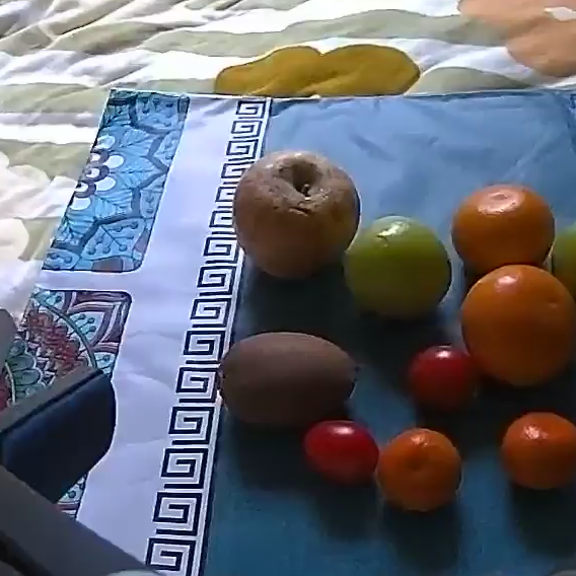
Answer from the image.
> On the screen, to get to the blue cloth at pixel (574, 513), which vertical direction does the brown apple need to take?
down
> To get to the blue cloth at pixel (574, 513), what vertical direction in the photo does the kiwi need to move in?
down
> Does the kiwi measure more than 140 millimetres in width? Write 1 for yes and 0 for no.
0
